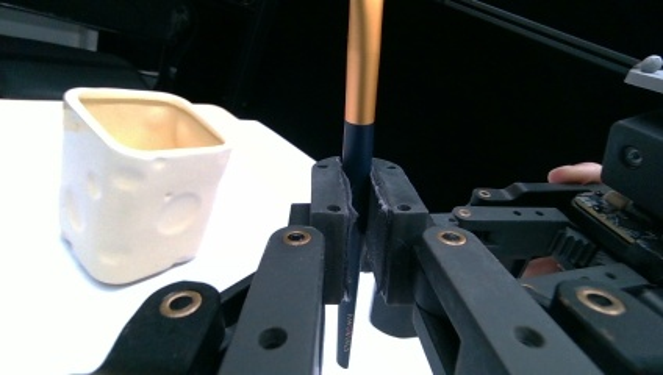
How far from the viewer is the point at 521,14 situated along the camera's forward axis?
0.923m

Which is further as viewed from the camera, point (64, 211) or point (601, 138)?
point (601, 138)

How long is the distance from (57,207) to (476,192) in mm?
305

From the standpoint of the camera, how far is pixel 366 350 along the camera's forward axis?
10.75 inches

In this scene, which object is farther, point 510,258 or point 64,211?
point 64,211

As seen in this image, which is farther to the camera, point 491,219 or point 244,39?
point 244,39

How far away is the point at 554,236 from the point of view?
145mm

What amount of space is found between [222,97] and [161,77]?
39.7 cm

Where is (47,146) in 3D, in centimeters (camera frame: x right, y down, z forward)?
(-27.1, -4.0, 32.1)

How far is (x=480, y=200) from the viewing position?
0.159m

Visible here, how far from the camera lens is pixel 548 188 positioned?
15.9 cm

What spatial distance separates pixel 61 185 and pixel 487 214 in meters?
0.252

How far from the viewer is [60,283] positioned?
217mm

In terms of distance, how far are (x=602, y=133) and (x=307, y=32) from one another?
969mm

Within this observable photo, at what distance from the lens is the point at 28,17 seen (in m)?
1.222

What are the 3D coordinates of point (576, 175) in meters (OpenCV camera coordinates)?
(0.119, -0.006, 0.164)

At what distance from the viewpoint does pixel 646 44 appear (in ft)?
2.629

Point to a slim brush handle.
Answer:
(360, 71)
